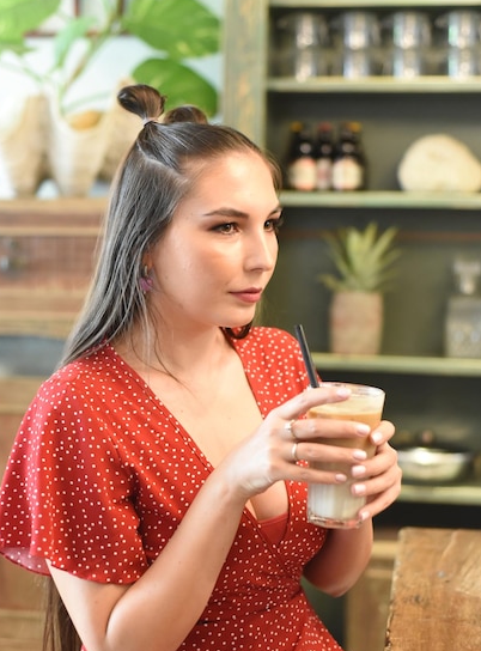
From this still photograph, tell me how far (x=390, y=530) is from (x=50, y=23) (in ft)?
6.69

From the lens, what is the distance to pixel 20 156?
3.09 meters

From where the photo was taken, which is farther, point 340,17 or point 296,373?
point 340,17

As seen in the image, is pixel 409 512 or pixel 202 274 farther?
pixel 409 512

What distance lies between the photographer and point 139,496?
1.41 metres

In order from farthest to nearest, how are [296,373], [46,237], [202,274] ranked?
[46,237], [296,373], [202,274]

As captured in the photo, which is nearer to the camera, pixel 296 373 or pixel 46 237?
pixel 296 373

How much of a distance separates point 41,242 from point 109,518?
1.78 metres

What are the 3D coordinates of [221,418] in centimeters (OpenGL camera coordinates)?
(-3, -14, -154)

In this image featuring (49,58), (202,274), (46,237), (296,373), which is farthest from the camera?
(49,58)

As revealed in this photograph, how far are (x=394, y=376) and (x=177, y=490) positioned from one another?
2.10m

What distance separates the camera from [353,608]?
9.89 ft

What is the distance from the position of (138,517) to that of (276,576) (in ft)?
0.73

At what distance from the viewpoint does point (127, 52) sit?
3554 mm

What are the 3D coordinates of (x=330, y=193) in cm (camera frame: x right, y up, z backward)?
(27, 40, -316)

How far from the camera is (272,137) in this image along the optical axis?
3.39 meters

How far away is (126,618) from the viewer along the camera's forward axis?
1.30 meters

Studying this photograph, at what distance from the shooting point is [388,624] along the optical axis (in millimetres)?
1400

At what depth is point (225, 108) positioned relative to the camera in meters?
3.08

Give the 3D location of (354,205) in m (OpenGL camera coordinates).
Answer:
(0.34, 0.36, -3.13)

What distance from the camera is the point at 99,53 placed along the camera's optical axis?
11.6 feet

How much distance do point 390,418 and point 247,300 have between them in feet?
6.89

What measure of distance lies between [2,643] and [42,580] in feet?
4.88
